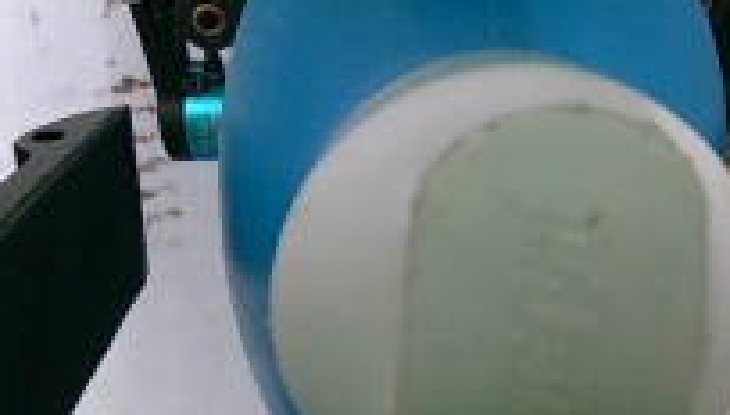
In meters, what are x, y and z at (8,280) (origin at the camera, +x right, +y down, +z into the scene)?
(-0.034, 0.007, 0.076)

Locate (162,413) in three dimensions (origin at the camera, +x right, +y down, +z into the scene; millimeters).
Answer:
(-84, 85, 335)

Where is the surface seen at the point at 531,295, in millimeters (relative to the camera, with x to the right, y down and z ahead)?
(16, 8, 73)

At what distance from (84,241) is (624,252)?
0.06 metres

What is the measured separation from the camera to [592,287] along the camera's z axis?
0.07m

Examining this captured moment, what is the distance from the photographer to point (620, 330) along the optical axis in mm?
74

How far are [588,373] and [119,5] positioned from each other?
0.28 m

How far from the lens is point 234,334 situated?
32.8 cm

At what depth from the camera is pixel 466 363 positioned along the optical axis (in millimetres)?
75

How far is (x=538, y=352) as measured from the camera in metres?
0.07

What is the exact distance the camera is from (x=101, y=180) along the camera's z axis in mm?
96

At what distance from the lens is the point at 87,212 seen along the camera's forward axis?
0.302ft

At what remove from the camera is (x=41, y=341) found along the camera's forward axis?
8.2 cm

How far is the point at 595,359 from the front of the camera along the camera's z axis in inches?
2.92
